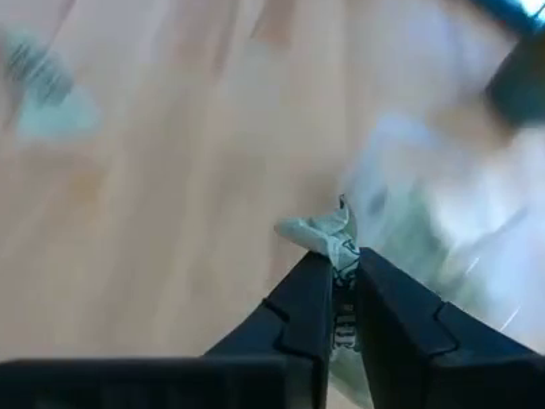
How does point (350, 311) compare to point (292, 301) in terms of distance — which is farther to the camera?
point (350, 311)

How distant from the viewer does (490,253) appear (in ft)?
1.102

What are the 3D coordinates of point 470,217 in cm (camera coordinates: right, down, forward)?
(15.9, 1.1, 34.2)

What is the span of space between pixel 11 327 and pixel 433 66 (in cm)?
40.3

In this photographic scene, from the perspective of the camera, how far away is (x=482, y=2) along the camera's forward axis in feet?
1.860

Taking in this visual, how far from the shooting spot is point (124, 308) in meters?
0.187

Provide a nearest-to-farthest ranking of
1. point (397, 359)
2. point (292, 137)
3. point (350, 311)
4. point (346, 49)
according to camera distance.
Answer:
point (397, 359)
point (350, 311)
point (292, 137)
point (346, 49)

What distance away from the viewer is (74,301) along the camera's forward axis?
0.590 feet

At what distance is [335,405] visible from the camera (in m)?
0.214

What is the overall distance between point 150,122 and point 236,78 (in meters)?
0.071

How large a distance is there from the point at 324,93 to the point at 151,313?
0.648 ft

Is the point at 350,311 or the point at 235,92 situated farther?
the point at 235,92

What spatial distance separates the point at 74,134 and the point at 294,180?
11.9cm

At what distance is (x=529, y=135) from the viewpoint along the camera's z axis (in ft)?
1.546

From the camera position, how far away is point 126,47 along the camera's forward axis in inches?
9.63

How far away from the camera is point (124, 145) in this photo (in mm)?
219

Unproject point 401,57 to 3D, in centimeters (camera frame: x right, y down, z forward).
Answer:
(12.0, -13.7, 39.8)

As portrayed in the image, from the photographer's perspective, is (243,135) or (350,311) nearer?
(350,311)

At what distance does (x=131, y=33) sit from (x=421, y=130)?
0.234 m

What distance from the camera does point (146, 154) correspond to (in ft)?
0.732

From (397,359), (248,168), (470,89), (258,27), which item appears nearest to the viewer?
(397,359)

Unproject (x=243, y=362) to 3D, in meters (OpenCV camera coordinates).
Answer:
(-0.002, 0.013, 0.036)

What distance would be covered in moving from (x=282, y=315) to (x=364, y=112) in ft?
0.922
